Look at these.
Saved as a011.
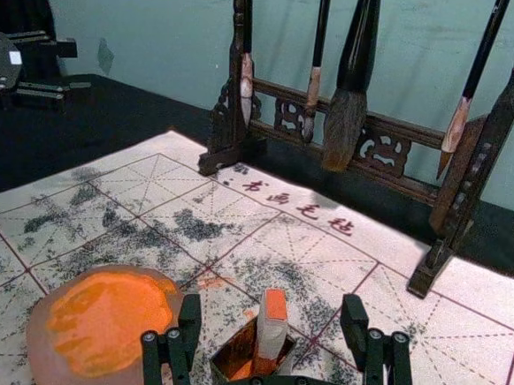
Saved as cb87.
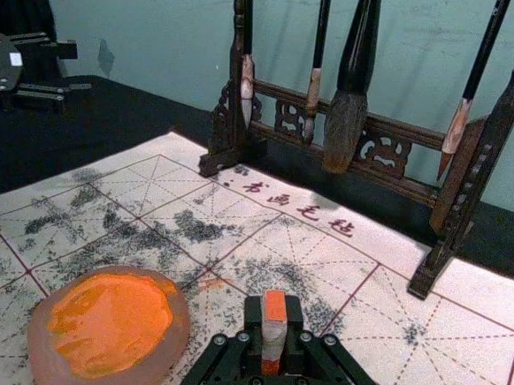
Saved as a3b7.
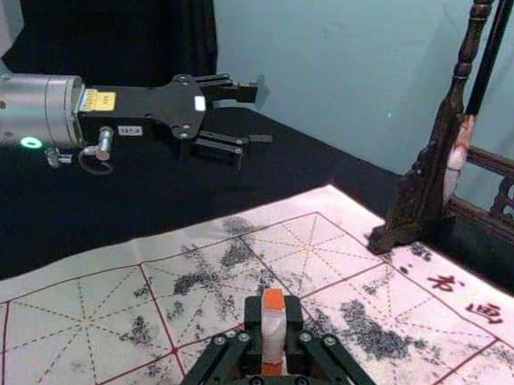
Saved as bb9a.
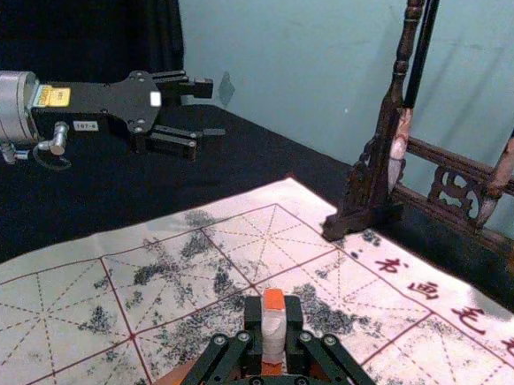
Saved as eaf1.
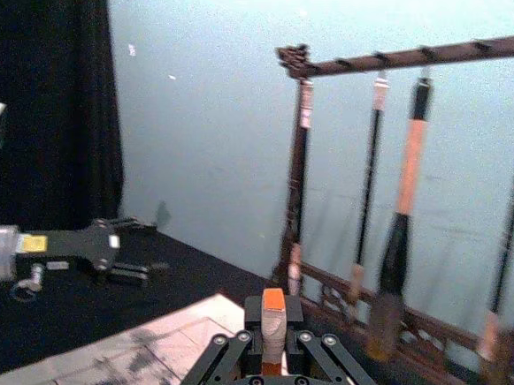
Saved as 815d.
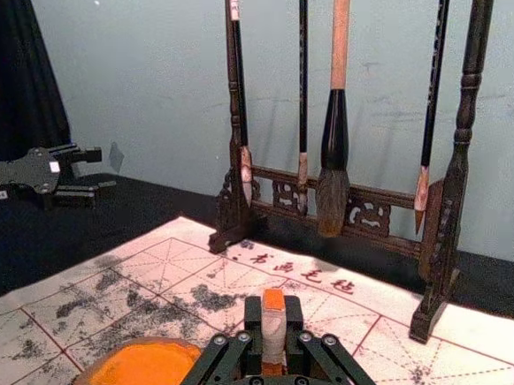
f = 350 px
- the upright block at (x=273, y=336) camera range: 0.139 metres.
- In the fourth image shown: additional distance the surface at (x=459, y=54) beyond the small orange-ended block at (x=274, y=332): 0.215 metres.
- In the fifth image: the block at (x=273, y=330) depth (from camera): 0.138 metres.
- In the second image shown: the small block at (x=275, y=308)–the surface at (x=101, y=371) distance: 0.115 metres.
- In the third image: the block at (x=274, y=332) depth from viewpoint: 0.140 metres.
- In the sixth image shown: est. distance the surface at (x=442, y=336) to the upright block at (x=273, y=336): 0.216 metres.
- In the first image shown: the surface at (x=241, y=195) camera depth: 0.368 metres.
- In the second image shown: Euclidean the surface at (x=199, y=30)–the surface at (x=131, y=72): 0.218 metres.
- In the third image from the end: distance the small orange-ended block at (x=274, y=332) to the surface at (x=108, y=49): 0.860 metres.
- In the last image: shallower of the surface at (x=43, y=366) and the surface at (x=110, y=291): The surface at (x=43, y=366).
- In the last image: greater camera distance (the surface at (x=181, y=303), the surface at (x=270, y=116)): The surface at (x=270, y=116).
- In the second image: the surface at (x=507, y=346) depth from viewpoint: 0.223 metres.
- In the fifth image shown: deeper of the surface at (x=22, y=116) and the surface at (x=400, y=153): The surface at (x=22, y=116).
